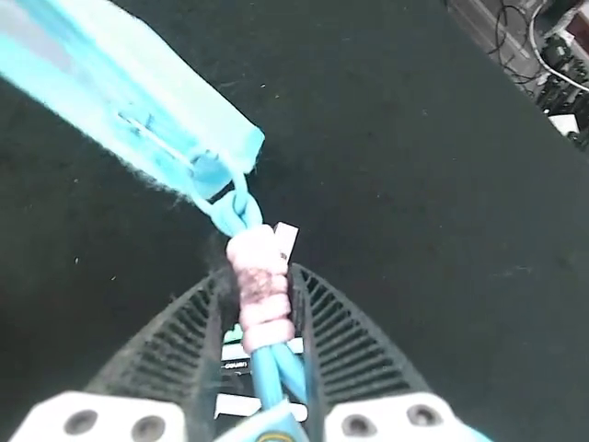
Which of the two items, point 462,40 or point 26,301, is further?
point 462,40

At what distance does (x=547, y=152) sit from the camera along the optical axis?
436 mm

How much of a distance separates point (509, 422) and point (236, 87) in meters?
0.373

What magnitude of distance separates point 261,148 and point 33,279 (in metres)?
0.193

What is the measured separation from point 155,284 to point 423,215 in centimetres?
23.8

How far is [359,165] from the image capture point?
37.3 cm

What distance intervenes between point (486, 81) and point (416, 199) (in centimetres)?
15.9

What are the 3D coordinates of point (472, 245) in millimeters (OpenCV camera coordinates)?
(170, 27, 389)

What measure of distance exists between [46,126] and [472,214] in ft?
1.206

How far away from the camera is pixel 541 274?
1.326 feet

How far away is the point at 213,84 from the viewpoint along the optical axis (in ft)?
1.149

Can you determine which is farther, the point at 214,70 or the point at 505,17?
the point at 505,17

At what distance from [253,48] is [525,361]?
37.2cm

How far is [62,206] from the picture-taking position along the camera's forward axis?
0.982 feet

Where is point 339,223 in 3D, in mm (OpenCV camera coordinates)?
(43, 6, 357)

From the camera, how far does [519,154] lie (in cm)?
42.6

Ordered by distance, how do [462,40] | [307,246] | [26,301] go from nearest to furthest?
[26,301] < [307,246] < [462,40]

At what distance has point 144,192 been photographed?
318mm

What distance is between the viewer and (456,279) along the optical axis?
0.378 metres

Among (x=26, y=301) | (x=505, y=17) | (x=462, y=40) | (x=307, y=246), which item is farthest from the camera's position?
(x=505, y=17)

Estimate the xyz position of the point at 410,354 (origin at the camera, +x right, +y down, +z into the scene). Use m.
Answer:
(0.102, 0.117, 0.352)

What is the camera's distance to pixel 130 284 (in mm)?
302
